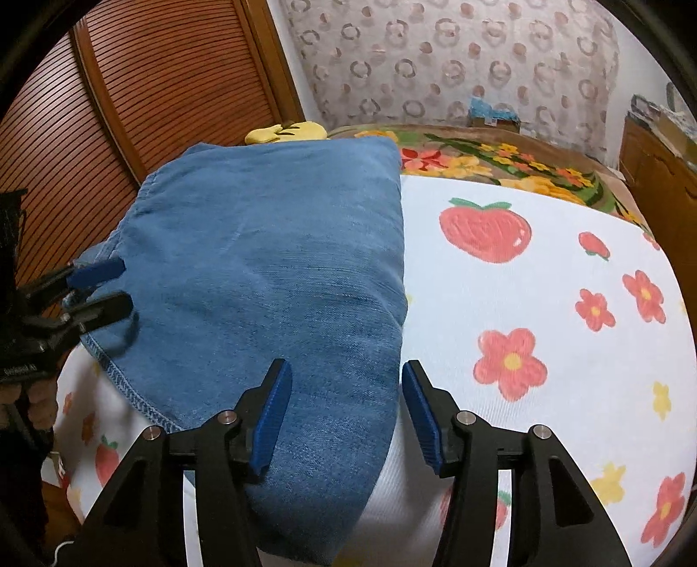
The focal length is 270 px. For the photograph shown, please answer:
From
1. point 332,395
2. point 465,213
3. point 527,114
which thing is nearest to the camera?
point 332,395

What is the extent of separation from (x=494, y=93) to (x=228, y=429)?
186.8 cm

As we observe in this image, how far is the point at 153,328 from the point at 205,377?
53mm

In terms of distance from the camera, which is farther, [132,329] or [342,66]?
[342,66]

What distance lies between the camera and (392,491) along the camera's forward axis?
8.5 centimetres

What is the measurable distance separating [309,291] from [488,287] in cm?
9.1

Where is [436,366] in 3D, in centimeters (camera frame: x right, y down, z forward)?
(3.8, 3.0, 11.5)

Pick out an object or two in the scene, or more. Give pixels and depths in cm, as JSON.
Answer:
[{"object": "strawberry-print sheet", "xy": [544, 305], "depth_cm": 12.0}]

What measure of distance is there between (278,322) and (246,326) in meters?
0.02

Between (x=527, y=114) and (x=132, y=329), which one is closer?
(x=132, y=329)

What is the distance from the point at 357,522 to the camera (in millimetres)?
79

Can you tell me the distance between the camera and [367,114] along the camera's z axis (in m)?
1.56

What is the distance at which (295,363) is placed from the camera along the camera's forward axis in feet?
0.37

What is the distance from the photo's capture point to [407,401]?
0.10 m

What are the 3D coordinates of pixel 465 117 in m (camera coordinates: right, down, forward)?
(0.713, -1.084, 1.357)

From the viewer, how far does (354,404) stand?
0.10 meters

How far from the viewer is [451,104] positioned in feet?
4.35

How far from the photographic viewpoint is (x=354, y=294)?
0.410 ft
